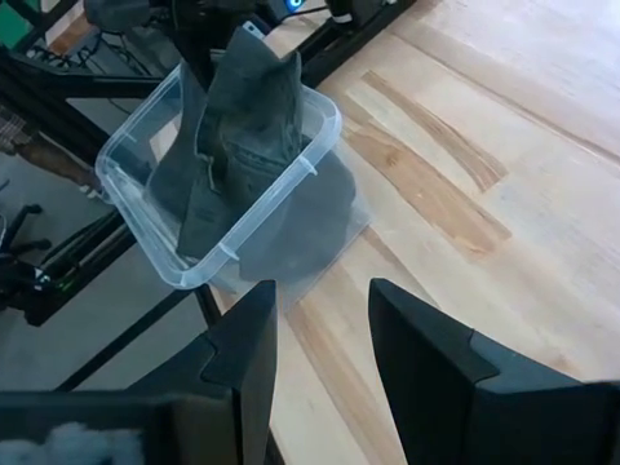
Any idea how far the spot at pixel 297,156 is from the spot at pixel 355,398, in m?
Best guess: 0.207 m.
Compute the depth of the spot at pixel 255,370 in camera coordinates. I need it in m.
0.068 m from the camera.
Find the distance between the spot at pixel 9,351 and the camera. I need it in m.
It's roughly 2.061 m from the lens.
